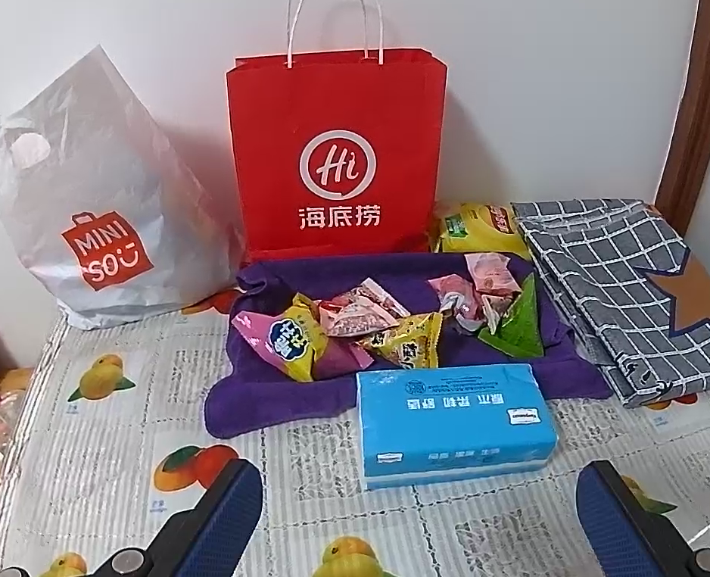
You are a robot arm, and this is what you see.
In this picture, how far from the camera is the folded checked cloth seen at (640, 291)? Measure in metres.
About 0.528 m.
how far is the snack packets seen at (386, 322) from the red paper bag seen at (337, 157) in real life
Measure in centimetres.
That's roughly 19.2 cm.
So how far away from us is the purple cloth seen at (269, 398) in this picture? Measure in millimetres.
Depth: 404 mm.
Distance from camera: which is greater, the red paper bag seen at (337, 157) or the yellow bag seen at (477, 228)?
The yellow bag, I'd say.
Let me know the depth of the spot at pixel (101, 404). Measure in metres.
0.434 m or so.
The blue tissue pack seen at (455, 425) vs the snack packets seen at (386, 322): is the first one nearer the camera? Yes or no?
yes
